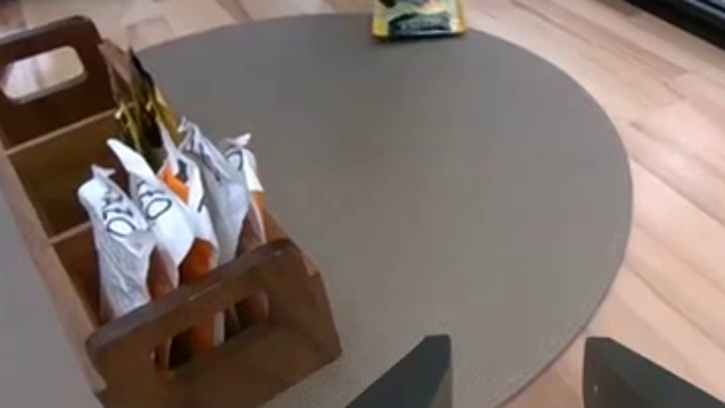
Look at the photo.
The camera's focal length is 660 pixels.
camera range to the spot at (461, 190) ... 34 centimeters
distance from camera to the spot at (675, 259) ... 28 centimeters
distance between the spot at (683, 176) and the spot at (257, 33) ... 32 centimeters
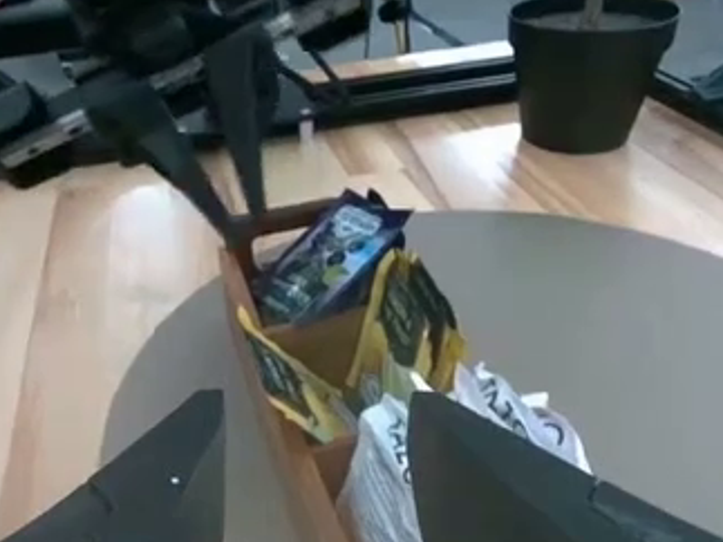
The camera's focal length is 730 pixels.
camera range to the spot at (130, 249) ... 49 centimeters
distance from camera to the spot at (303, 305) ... 34 centimeters
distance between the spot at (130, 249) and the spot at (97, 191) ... 11 centimeters
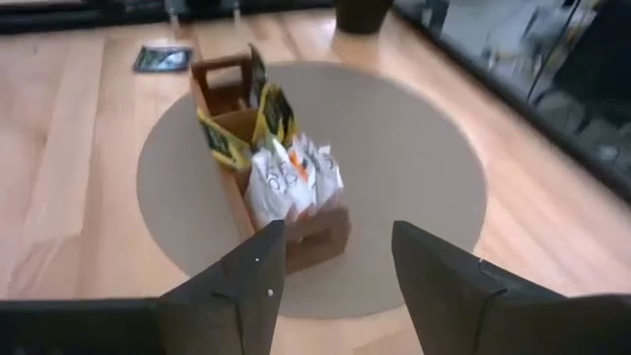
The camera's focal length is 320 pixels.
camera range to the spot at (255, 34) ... 54 centimeters
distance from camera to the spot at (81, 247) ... 27 centimeters
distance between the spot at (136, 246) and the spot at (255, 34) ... 41 centimeters
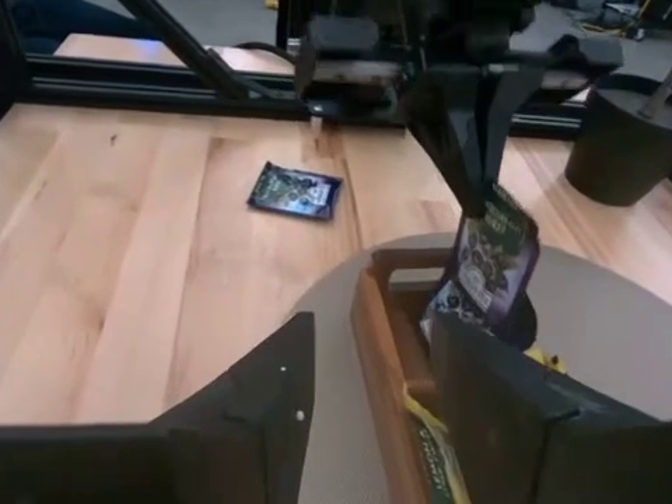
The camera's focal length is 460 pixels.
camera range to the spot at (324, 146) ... 48 centimeters
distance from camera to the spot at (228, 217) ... 38 centimeters
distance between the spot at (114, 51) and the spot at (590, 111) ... 54 centimeters
